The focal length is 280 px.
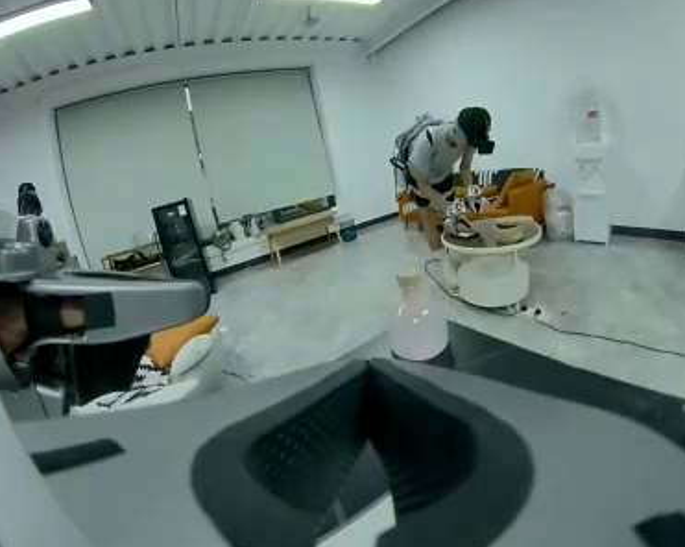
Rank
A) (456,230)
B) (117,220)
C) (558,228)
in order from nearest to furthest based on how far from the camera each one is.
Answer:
(456,230), (558,228), (117,220)

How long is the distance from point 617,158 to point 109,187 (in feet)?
16.561

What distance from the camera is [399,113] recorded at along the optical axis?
3433mm

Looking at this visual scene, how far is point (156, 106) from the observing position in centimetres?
263.4

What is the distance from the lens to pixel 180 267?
2645 millimetres

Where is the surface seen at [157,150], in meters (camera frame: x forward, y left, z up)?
(2.799, 2.197, 1.346)

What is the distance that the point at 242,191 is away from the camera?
337.1 cm

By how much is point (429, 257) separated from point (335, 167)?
6.349ft

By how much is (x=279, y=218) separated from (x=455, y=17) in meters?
3.254

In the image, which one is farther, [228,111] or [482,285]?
[228,111]

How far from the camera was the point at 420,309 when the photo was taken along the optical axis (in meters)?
0.320

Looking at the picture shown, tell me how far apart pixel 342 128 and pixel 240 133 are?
1355 millimetres

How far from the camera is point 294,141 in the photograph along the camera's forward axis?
3.446m

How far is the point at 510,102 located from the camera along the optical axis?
2.113 meters

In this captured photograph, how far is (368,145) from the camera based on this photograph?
371.3 cm

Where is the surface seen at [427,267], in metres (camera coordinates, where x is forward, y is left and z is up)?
(2.322, -0.719, 0.044)

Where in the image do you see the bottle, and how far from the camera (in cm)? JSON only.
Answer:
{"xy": [420, 318], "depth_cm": 31.8}

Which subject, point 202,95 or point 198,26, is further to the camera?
point 202,95
